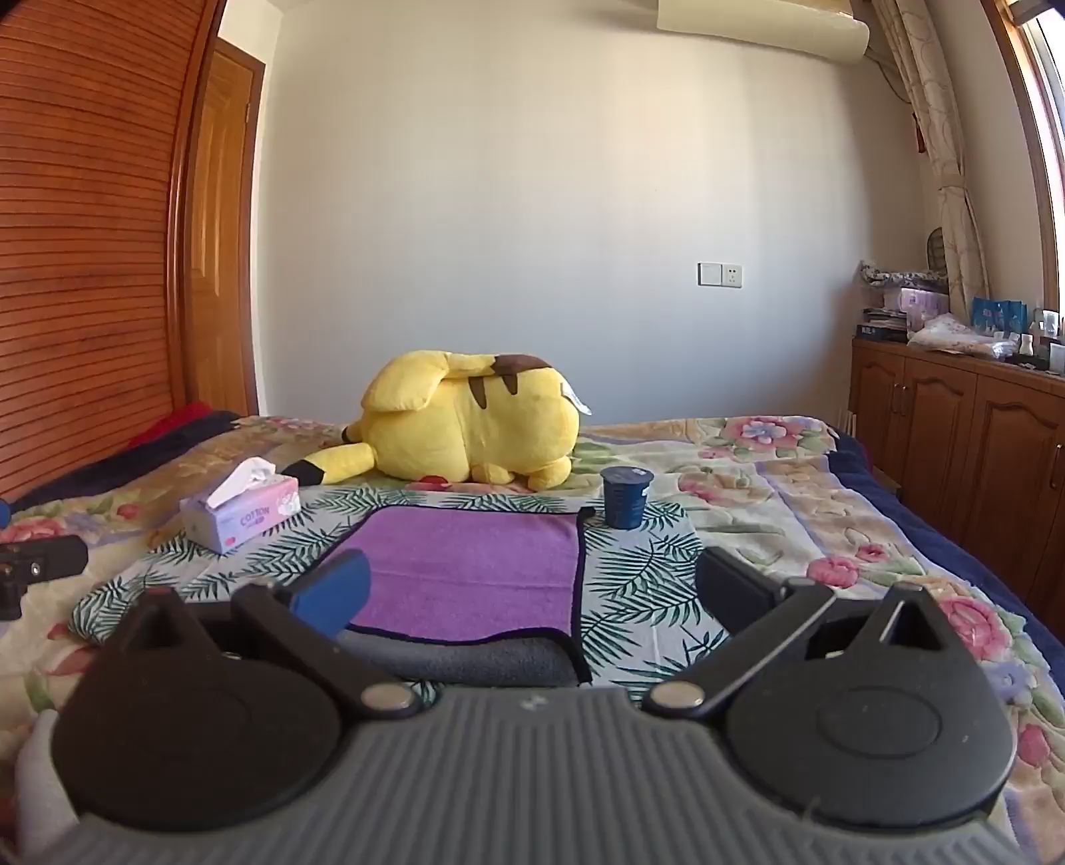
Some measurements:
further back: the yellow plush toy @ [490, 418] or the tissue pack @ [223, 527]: the yellow plush toy
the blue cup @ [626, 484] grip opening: 53 mm
